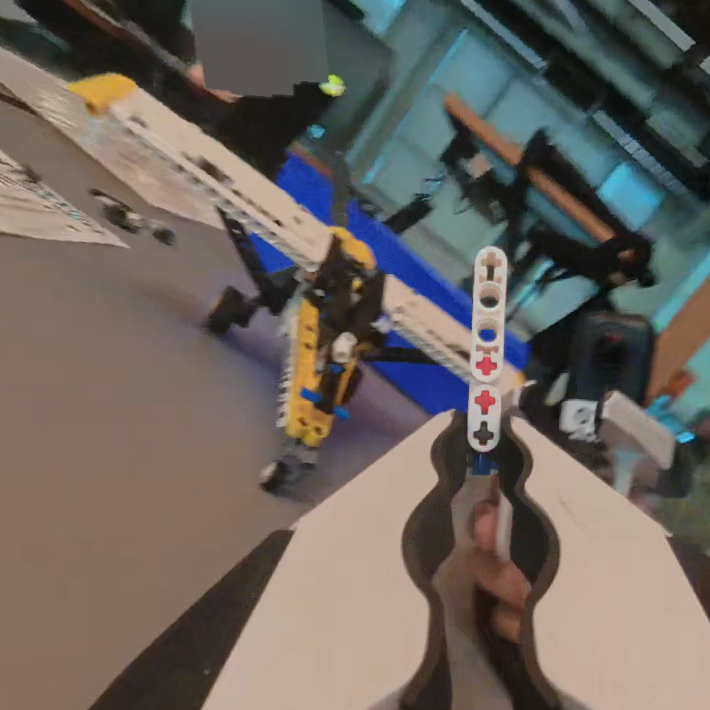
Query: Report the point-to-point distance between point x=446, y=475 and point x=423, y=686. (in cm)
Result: 4.8 centimetres
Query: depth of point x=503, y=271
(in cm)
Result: 14.3 centimetres
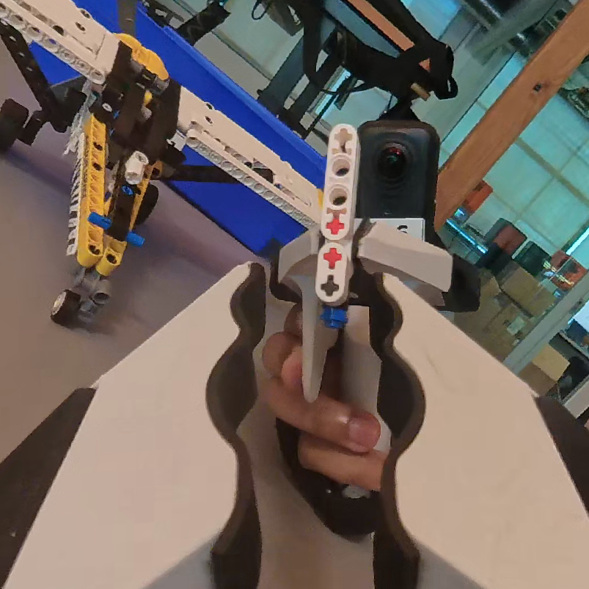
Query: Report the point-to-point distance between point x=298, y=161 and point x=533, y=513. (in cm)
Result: 48.2 centimetres
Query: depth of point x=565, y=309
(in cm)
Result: 405.2 centimetres
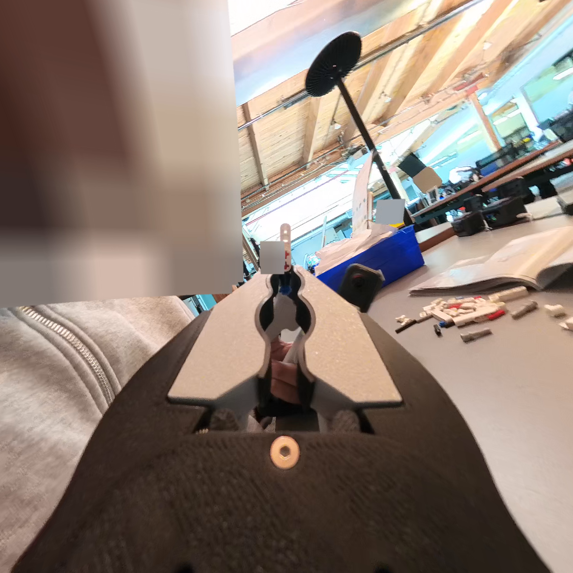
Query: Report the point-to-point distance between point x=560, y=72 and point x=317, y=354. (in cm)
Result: 781.3 centimetres
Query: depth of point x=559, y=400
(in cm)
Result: 13.9 centimetres
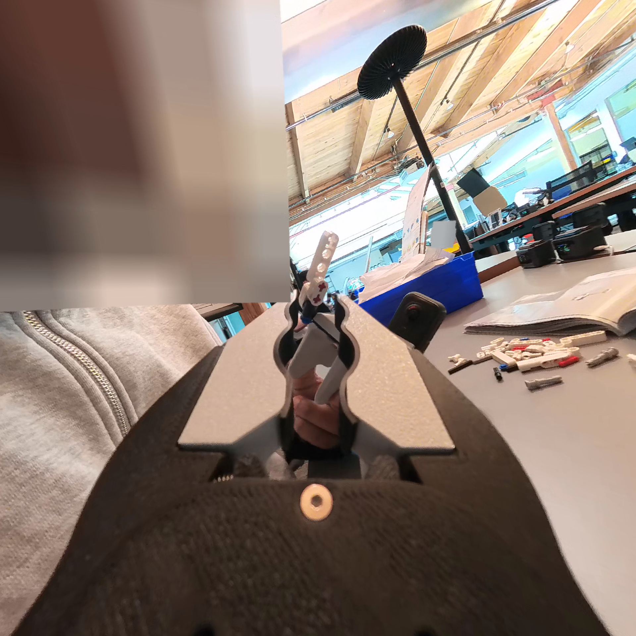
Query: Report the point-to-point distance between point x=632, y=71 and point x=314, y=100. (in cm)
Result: 557.3 centimetres
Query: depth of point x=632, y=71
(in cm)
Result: 446.8 centimetres
